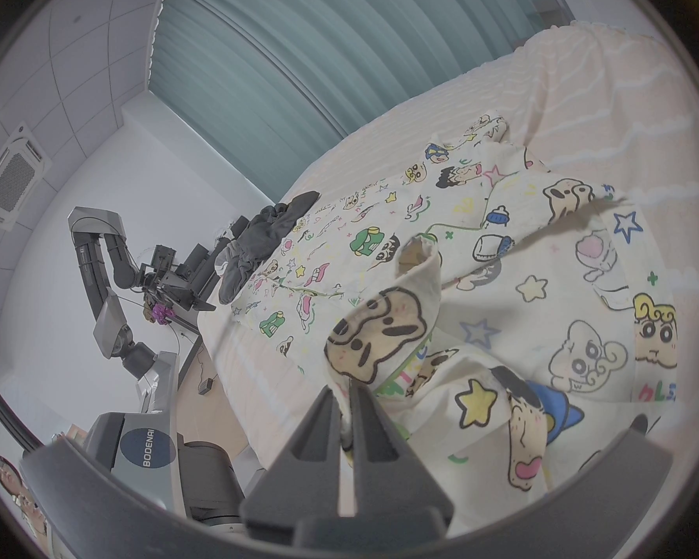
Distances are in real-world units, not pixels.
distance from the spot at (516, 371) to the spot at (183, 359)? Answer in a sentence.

The vector from the spot at (516, 371) to the spot at (183, 359) has a length of 10.0 feet.

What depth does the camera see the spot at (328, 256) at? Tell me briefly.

The spot at (328, 256) sits 1.0 feet from the camera.

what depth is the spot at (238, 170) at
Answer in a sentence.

The picture puts the spot at (238, 170) at a depth of 7.6 feet.

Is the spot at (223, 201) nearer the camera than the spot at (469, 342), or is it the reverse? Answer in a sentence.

Of the spot at (223, 201) and the spot at (469, 342), nearest the camera position is the spot at (469, 342).

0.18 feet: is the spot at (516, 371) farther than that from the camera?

Yes

